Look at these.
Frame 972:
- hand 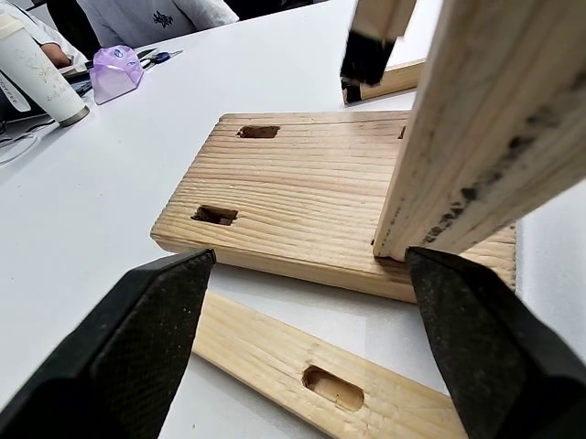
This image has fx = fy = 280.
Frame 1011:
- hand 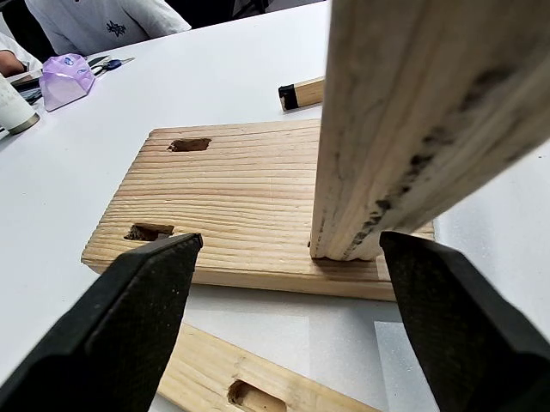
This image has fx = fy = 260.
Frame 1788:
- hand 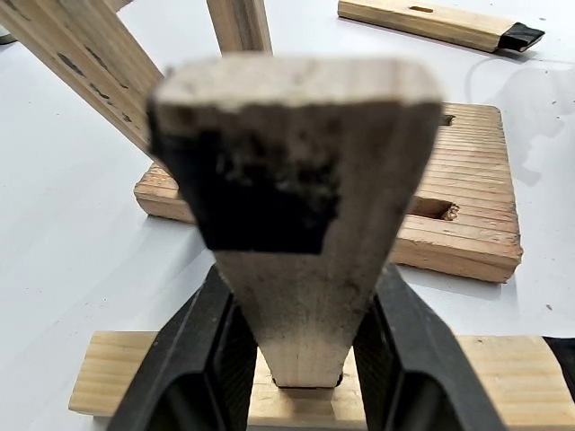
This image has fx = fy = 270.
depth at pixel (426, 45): 30 cm
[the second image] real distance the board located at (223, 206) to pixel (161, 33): 86 cm
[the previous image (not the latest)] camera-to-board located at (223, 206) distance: 18 cm
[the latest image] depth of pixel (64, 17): 9 cm
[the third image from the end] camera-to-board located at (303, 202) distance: 18 cm
